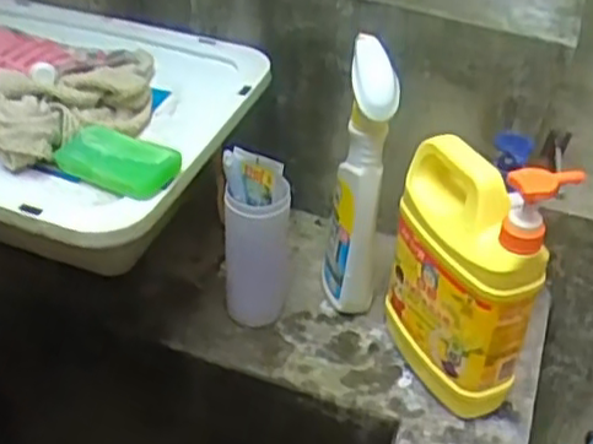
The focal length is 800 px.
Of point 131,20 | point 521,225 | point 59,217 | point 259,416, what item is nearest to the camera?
point 521,225

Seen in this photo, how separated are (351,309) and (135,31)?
1.223ft

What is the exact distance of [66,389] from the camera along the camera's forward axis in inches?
34.28

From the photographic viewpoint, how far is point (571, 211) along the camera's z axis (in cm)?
83.8

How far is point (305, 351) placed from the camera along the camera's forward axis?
787mm

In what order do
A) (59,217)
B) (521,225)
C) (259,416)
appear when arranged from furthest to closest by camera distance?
(259,416), (59,217), (521,225)

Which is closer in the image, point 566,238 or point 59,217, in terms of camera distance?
point 59,217

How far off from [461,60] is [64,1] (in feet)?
1.486

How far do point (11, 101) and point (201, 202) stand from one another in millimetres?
287

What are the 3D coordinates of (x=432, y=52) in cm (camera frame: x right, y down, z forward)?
(13.1, -16.3, 77.3)

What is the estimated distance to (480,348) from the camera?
2.177 feet

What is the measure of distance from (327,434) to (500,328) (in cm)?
20.9

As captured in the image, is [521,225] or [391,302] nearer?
[521,225]

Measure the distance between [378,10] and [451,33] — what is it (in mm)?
74

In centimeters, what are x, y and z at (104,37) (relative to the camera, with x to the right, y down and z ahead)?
(-20.4, -19.7, 84.2)

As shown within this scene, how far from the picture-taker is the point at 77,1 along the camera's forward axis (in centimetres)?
89.8

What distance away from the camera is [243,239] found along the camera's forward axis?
0.745m

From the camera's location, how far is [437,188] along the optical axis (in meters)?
0.684

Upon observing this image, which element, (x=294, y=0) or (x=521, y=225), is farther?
(x=294, y=0)

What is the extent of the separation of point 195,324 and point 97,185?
8.17 inches

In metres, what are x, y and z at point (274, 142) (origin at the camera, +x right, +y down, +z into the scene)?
(-0.025, -0.088, 0.884)

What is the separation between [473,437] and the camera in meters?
0.708

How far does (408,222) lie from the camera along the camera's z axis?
0.703 meters
